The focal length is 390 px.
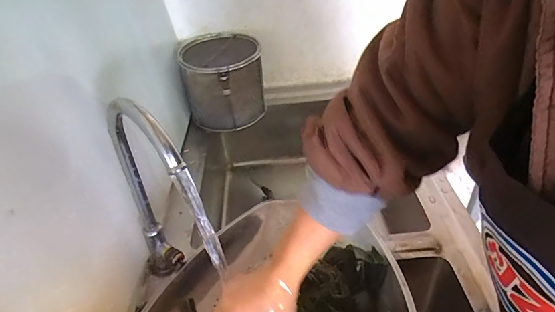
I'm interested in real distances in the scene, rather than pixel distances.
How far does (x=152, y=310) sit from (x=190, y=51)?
25.27 inches

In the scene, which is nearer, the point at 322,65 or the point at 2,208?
the point at 2,208

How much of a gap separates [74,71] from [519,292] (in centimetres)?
80.9

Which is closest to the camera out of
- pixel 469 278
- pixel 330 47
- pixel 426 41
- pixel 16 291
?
pixel 426 41

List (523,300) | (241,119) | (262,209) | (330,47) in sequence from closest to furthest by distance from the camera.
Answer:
(523,300) → (262,209) → (241,119) → (330,47)

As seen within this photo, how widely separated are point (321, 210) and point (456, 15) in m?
0.206

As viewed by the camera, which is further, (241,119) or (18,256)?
(241,119)

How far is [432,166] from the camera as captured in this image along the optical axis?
1.210ft

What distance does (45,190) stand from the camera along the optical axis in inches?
16.04

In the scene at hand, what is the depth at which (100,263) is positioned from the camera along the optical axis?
0.482 metres

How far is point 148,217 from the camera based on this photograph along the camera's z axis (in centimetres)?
55.6

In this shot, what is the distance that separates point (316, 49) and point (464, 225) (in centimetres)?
60.4

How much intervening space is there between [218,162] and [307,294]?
2.236 feet

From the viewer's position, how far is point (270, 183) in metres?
1.155

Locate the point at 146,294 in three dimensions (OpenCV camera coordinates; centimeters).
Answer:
(-20.4, 21.6, 59.0)

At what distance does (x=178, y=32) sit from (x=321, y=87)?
0.414 meters

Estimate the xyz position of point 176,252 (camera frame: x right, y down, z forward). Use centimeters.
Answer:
(-14.9, 14.4, 56.6)

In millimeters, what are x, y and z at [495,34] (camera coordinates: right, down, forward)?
(140, -78, 256)

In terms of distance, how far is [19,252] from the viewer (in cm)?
34.5

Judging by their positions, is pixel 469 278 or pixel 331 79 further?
pixel 331 79

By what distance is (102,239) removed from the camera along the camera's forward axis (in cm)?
49.2

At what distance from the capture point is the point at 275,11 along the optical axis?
38.90 inches

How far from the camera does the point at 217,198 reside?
1.020 m
